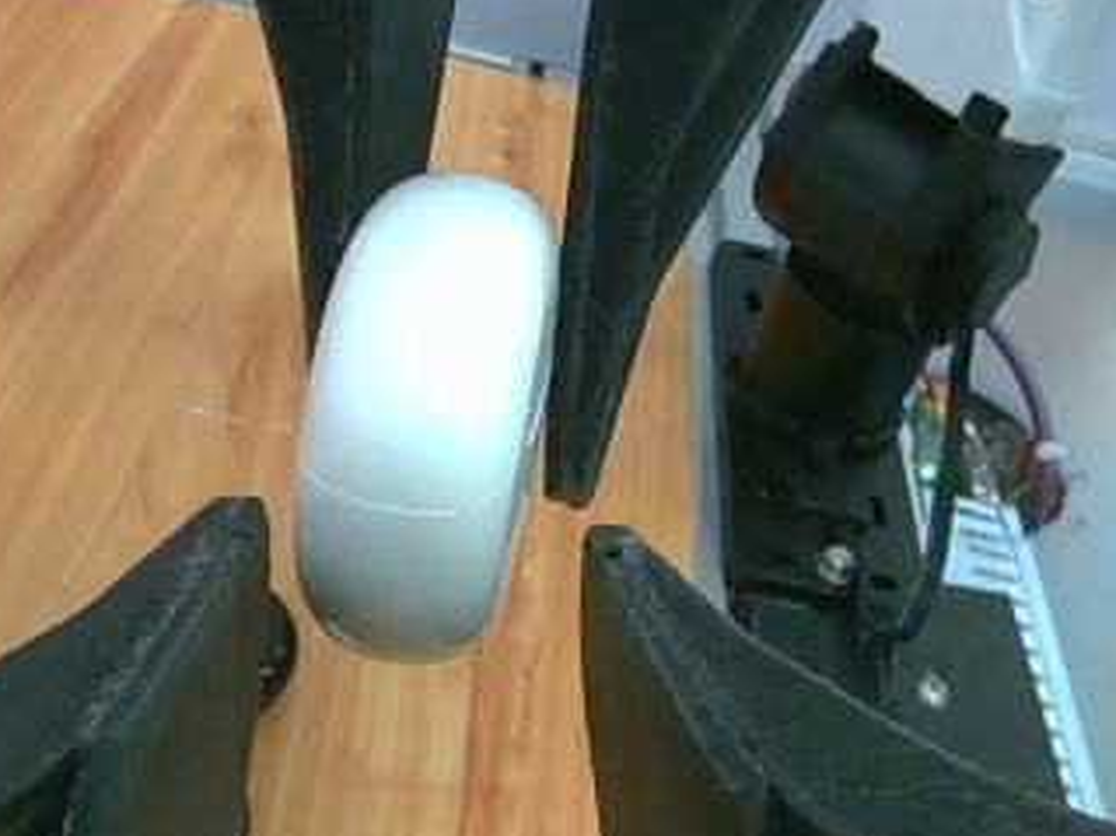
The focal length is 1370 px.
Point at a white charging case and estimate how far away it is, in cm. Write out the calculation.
Position in the image: (425, 393)
Opposite edges: (383, 654), (463, 175)
Span in the image = √((463 - 383)² + (654 - 175)²) = 486 px
Real span ≈ 4.5 cm
Depth = focal length · real span / span in the image = 1370 · 4.5 / 486 = 12.7 cm
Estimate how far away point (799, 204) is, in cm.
45.0
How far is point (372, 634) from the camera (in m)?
0.124
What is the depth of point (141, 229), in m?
0.540
